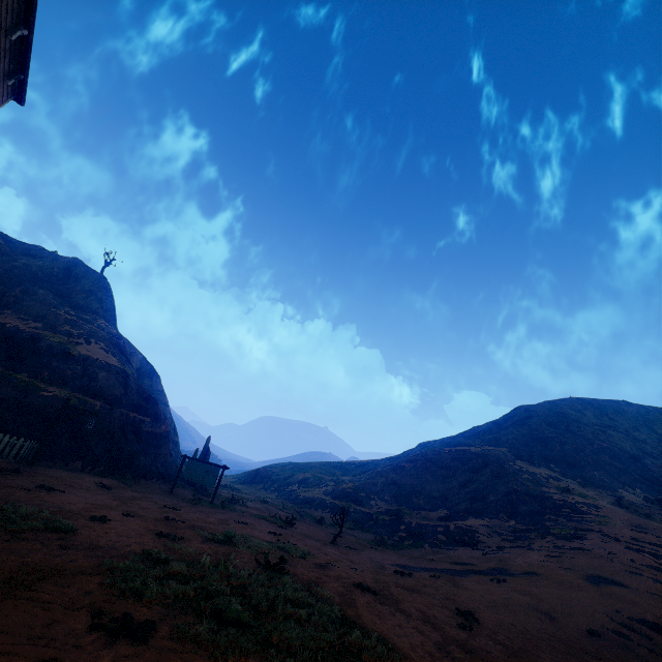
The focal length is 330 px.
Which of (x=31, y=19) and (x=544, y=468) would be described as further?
(x=544, y=468)

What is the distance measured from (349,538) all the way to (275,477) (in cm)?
3171

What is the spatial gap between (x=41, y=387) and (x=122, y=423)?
480cm

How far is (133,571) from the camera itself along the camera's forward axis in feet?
20.0

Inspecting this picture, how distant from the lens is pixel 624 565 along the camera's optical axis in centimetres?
1557

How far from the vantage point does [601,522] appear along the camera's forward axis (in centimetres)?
2069

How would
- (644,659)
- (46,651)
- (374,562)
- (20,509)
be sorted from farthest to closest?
(374,562) > (644,659) > (20,509) > (46,651)

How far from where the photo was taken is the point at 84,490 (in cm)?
1294

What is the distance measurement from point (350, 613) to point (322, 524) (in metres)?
20.1

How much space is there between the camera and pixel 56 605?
4469 millimetres

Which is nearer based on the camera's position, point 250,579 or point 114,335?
point 250,579

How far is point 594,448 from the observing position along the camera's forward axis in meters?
38.1

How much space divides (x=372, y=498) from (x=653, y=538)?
21263 millimetres

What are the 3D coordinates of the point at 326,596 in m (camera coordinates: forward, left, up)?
(8.07, 0.11, -6.47)

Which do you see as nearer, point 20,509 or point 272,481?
point 20,509

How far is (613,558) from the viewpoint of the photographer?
16.3 m

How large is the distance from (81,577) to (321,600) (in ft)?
16.7

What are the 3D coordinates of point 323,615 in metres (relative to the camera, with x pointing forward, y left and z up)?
(6.54, 0.15, -5.63)

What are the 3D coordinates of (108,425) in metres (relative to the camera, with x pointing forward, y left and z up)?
(20.00, 13.47, -5.72)

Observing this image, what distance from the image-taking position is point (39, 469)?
14.1 m

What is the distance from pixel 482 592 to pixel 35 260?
168 feet

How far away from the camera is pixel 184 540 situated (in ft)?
31.8

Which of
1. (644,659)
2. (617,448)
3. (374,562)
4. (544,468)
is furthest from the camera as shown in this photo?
(617,448)
